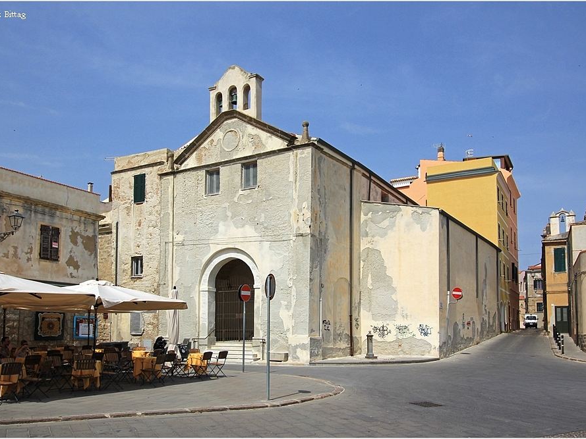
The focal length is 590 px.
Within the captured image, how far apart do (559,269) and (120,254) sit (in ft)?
108

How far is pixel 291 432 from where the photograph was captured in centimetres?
850

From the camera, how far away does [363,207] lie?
25588 millimetres

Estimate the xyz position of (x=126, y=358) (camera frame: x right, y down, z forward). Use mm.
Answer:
(-4377, 3664, 15476)

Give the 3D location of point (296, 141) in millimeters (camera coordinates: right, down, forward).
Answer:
(153, -3032, 22973)

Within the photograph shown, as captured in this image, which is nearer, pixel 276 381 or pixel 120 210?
pixel 276 381

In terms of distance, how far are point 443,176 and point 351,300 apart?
68.9 ft

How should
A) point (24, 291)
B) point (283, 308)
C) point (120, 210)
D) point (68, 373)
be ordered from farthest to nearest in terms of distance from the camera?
point (120, 210), point (283, 308), point (68, 373), point (24, 291)

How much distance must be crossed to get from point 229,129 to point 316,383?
13.6 metres

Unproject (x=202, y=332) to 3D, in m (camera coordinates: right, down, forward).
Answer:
(-3.74, 4.67, 24.38)

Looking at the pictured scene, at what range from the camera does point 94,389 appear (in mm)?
13054

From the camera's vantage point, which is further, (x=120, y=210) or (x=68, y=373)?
(x=120, y=210)

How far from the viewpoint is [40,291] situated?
12137 mm

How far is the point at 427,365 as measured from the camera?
20.8m

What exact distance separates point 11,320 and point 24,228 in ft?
10.5

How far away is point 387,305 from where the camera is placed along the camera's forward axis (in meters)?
24.2

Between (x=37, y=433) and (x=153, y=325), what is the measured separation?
61.3 feet

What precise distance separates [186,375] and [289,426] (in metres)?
7.76

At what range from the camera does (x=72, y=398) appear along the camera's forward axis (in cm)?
1156

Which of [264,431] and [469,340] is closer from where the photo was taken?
[264,431]

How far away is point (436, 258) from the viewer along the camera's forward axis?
930 inches

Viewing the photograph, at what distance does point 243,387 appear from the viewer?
13.3 m

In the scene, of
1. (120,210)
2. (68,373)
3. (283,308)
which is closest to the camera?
(68,373)
